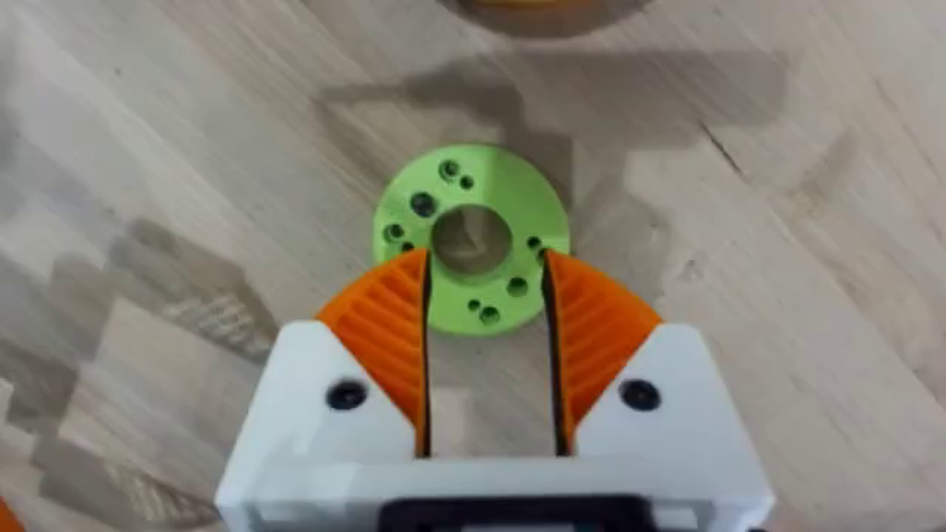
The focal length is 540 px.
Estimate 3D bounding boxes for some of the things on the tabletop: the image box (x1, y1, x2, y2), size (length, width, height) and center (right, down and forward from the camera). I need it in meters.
green ring: [372, 143, 569, 335]; [0.087, 0.080, 0.020]; [0.001, -0.014, 0.249] m

